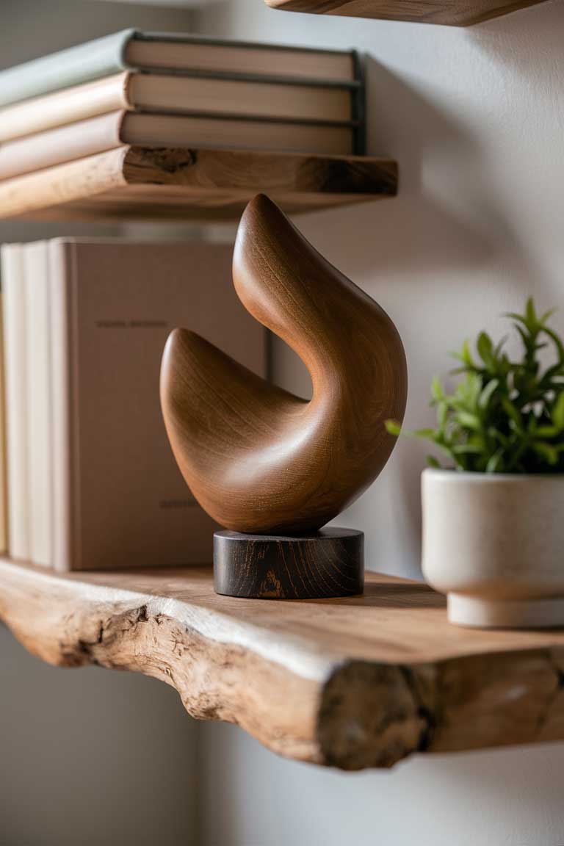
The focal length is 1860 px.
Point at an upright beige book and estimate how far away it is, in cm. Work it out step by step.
Pixel: (124, 396)
Edges: (114, 566), (145, 244)
Apparent size = sqrt((145 - 114)^2 + (566 - 244)^2) = 323 px
Physical size ≈ 25.2 cm
Distance = focal length * physical size / apparent size = 1860 * 25.2 / 323 = 145.1 cm
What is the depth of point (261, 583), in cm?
120.9
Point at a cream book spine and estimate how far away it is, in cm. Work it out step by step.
Pixel: (62, 405)
Edges: (56, 243), (64, 570)
Apparent size = sqrt((64 - 56)^2 + (570 - 243)^2) = 327 px
Physical size ≈ 25.2 cm
Distance = focal length * physical size / apparent size = 1860 * 25.2 / 327 = 143.3 cm
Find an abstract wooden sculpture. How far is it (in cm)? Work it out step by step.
Pixel: (272, 424)
Edges: (252, 594), (306, 242)
Apparent size = sqrt((306 - 252)^2 + (594 - 242)^2) = 356 px
Physical size ≈ 23.3 cm
Distance = focal length * physical size / apparent size = 1860 * 23.3 / 356 = 121.7 cm
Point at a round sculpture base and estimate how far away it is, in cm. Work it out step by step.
Pixel: (289, 563)
Edges: (213, 565), (363, 563)
Apparent size = sqrt((363 - 213)^2 + (565 - 563)^2) = 150 px
Physical size ≈ 9.8 cm
Distance = focal length * physical size / apparent size = 1860 * 9.8 / 150 = 121.5 cm
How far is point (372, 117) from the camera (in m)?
1.393
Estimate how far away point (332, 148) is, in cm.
138.4
